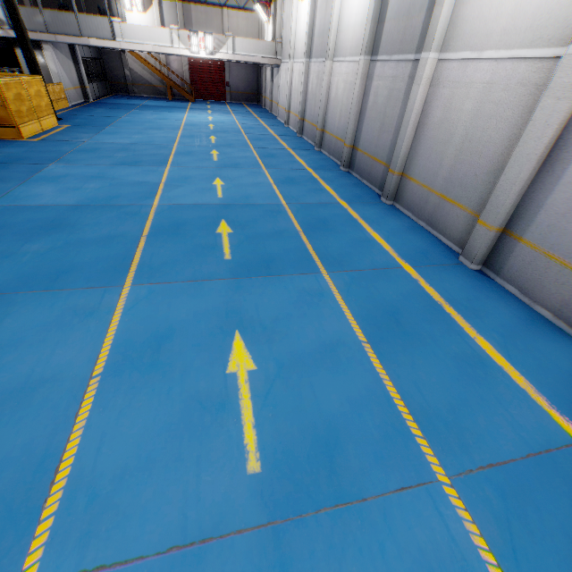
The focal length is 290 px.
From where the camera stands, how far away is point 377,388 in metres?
3.98

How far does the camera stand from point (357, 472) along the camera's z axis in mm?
3111

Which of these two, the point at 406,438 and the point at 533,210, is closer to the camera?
the point at 406,438

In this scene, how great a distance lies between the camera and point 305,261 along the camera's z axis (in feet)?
21.4

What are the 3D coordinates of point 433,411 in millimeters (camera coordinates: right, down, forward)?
(1947, 1652, 3764)

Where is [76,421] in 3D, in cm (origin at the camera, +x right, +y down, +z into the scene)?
(-242, 157, 331)

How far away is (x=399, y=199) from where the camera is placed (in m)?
9.65

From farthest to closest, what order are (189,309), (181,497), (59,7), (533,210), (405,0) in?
1. (59,7)
2. (405,0)
3. (533,210)
4. (189,309)
5. (181,497)

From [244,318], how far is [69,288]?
3.25m

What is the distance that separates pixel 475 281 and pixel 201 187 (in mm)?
8616

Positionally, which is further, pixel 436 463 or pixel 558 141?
pixel 558 141

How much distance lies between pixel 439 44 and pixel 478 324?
24.1ft

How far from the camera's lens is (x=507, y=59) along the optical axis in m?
5.89

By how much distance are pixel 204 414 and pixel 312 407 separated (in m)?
1.35

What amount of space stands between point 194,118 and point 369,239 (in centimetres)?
2064

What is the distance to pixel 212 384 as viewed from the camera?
3.82m

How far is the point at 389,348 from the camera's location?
15.1 ft

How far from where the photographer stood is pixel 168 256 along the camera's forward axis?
6250 millimetres

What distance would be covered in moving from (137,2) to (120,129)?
2106 cm

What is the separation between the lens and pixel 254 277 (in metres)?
5.86

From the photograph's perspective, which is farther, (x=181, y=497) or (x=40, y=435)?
(x=40, y=435)

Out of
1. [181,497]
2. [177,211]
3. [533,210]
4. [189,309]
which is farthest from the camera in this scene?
[177,211]

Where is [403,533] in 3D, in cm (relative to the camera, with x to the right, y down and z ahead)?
(112, 235, 272)
